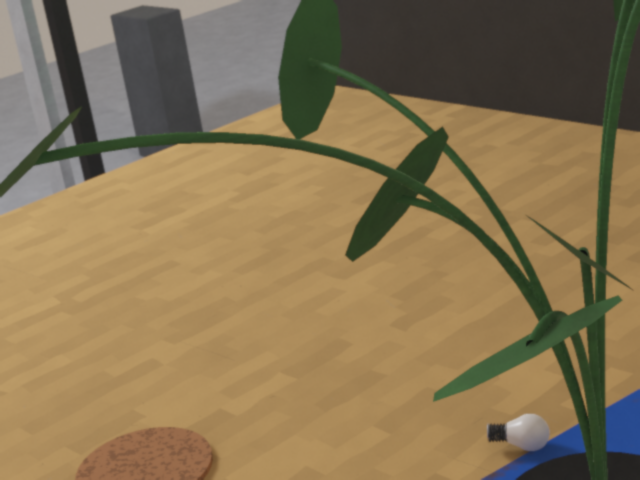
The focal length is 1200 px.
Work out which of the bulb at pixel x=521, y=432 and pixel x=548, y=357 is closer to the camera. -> bulb at pixel x=521, y=432
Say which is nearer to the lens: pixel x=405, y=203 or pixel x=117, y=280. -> pixel x=405, y=203
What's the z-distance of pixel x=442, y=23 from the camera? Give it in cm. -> 135.5
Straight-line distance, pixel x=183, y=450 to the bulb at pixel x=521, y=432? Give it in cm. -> 21.8
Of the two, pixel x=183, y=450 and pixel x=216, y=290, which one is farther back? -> pixel x=216, y=290
